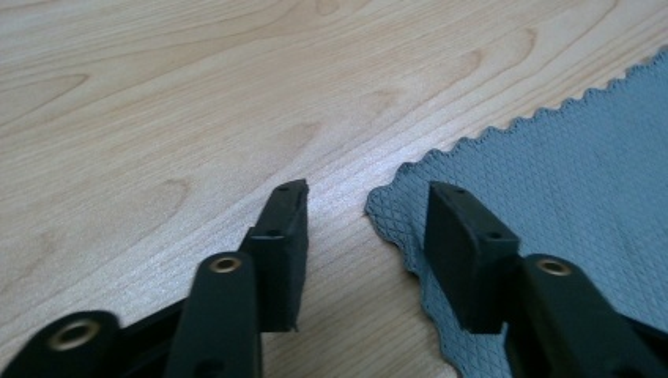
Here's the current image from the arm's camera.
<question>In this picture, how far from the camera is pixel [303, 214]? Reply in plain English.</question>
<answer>Pixel [303, 214] sits 8.9 centimeters from the camera.</answer>
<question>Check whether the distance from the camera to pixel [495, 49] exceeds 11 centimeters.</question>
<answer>yes</answer>
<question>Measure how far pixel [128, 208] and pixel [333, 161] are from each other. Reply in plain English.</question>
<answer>Between pixel [128, 208] and pixel [333, 161], the distance is 7.0 centimeters.</answer>
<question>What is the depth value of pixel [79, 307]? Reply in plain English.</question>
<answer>The depth at pixel [79, 307] is 9.8 centimeters.</answer>
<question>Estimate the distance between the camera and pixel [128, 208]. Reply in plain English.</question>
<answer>Pixel [128, 208] is at a depth of 11.1 centimeters.</answer>
